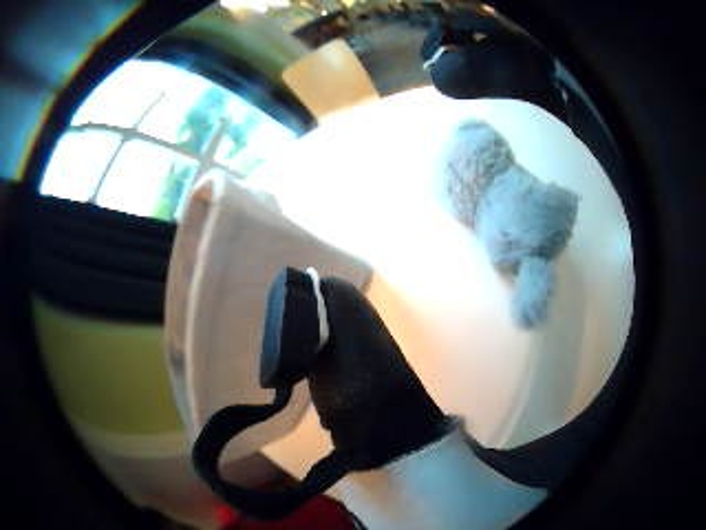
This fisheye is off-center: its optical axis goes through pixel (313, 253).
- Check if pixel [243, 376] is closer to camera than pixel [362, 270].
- Yes.
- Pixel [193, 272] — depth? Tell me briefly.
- Roughly 26.7 cm from the viewpoint.
